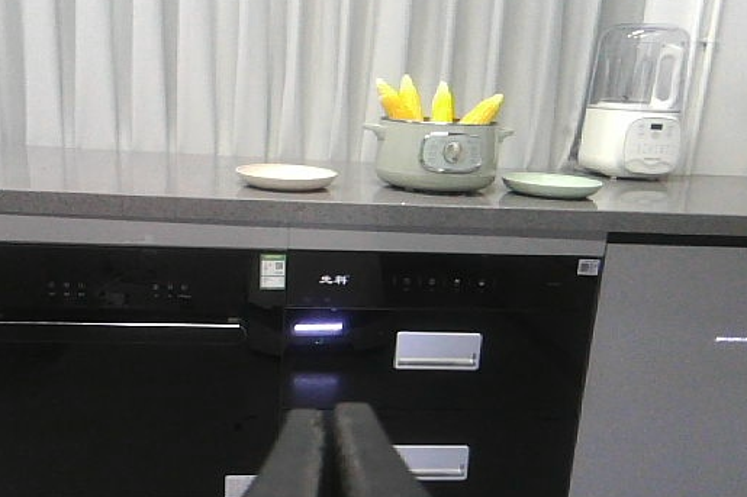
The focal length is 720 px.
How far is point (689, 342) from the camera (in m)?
1.373
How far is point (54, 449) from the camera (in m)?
1.291
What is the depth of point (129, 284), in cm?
124.3
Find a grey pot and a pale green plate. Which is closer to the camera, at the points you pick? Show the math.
Grey pot: at (440, 157), depth: about 131.4 cm
Pale green plate: at (553, 183), depth: about 149.4 cm
Comparison: 131.4 < 149.4
Answer: grey pot
